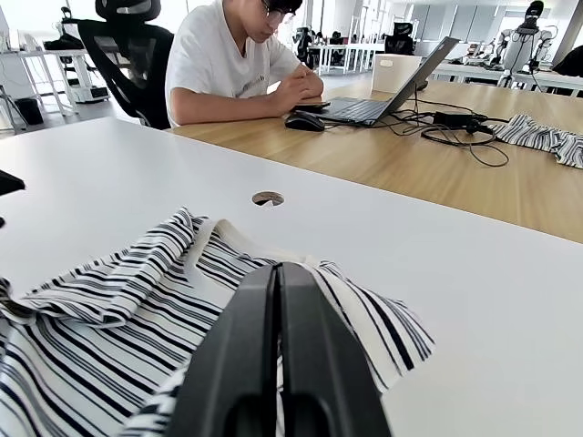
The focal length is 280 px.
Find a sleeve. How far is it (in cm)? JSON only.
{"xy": [284, 61], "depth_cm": 86.4}
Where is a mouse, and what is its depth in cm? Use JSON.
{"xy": [301, 120], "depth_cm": 66.0}
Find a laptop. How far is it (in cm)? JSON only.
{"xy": [351, 111], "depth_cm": 76.4}
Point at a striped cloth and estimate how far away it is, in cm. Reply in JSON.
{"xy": [97, 345], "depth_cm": 18.7}
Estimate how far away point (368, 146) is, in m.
0.58
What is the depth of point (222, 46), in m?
0.74
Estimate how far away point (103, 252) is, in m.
0.28
